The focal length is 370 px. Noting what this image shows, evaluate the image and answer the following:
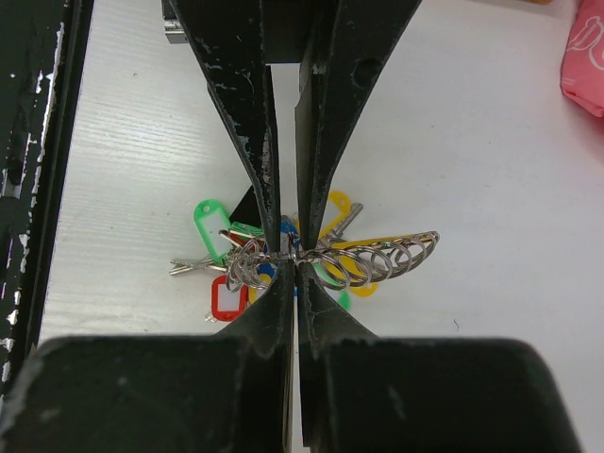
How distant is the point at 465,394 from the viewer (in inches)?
1.22

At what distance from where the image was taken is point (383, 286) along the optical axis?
0.954 ft

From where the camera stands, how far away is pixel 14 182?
23.6 centimetres

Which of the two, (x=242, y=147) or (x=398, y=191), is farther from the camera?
(x=398, y=191)

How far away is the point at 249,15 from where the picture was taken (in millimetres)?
82

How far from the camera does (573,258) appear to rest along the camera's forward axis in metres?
0.335

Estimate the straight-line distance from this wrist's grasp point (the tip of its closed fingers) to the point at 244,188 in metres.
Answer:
0.135

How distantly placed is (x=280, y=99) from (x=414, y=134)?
4.49 inches

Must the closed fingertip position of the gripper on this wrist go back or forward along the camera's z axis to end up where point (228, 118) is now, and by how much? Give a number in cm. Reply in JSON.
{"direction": "back", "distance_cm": 4.4}

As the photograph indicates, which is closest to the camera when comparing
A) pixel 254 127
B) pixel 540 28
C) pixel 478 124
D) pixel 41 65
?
pixel 254 127

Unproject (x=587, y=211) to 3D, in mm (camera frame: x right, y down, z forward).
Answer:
(268, -15, 341)

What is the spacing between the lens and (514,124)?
328 millimetres

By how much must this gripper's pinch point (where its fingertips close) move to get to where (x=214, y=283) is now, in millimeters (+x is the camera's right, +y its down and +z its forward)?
(-59, 22, 110)

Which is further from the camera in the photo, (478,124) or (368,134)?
(478,124)

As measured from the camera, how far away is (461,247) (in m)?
0.309

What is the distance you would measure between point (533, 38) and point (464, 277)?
9.18 inches

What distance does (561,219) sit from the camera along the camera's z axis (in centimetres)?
33.4

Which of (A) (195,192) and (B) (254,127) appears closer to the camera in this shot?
(B) (254,127)

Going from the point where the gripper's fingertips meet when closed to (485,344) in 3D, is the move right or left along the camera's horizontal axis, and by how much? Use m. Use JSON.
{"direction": "right", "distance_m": 0.019}

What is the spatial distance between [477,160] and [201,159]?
0.753 ft

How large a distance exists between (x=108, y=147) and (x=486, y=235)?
0.304 metres

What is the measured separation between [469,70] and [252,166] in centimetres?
28.4

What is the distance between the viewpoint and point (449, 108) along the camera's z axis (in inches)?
12.31

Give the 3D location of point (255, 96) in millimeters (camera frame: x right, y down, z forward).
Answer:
(-13, -36, 101)

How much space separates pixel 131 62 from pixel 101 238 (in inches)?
4.90

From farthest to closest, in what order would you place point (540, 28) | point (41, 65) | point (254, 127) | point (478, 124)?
point (540, 28) > point (478, 124) > point (41, 65) > point (254, 127)

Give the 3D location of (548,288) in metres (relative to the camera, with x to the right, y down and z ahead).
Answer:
(0.221, 0.054, 0.327)
